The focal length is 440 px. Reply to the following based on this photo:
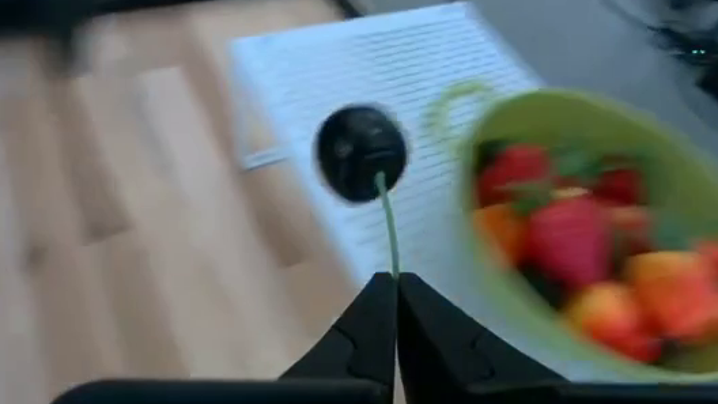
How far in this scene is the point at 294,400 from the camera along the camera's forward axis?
0.113 feet

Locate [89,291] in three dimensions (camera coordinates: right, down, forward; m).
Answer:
(-0.207, 0.069, 0.332)

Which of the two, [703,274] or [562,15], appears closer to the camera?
[703,274]

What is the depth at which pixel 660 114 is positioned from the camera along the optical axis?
2078mm

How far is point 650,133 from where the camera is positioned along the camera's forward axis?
0.795 feet

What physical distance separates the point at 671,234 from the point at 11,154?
0.485 meters

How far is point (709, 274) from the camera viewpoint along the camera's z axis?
17.3 centimetres

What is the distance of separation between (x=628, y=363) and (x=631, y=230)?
0.195 feet

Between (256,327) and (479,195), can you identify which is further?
(256,327)

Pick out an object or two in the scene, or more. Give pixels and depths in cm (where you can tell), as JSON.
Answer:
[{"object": "small round dark berry", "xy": [361, 151]}, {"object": "white perforated metal stand", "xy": [366, 71], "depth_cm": 32.7}]

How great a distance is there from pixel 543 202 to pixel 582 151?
0.084m

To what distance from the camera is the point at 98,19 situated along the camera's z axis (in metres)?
0.496

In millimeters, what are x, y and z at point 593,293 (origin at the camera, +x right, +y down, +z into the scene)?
(90, 35, 168)

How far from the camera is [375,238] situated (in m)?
0.248

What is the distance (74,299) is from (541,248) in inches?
12.98

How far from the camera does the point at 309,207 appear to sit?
0.414m

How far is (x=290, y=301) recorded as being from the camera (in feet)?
1.180

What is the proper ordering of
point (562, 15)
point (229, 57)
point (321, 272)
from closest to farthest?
1. point (321, 272)
2. point (229, 57)
3. point (562, 15)
